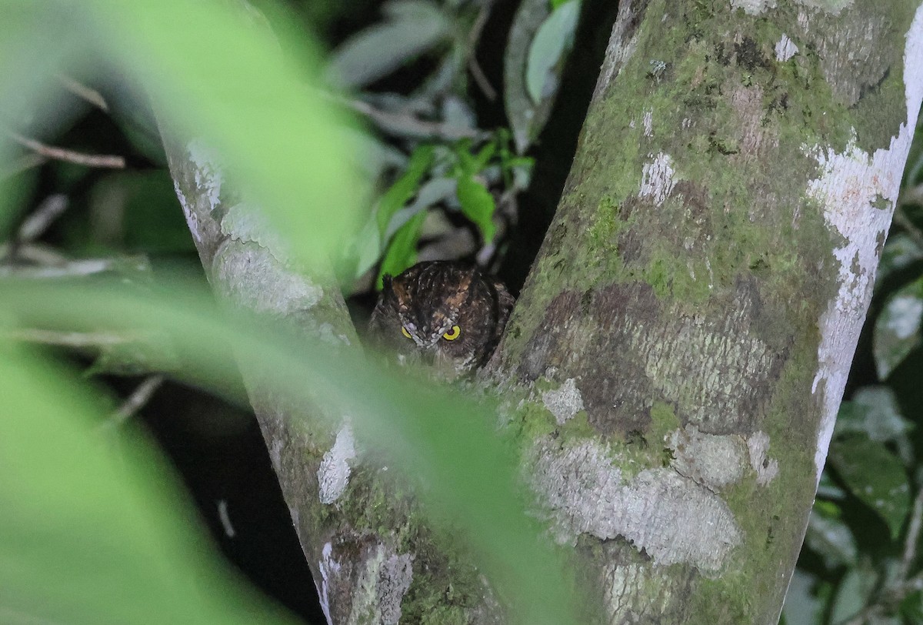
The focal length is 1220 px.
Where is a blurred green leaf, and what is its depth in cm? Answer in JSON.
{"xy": [873, 477], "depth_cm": 70.5}
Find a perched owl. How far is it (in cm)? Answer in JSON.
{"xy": [441, 315], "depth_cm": 75.5}
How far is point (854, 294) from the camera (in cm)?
47.6
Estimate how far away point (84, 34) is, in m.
0.31
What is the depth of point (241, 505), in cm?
77.8
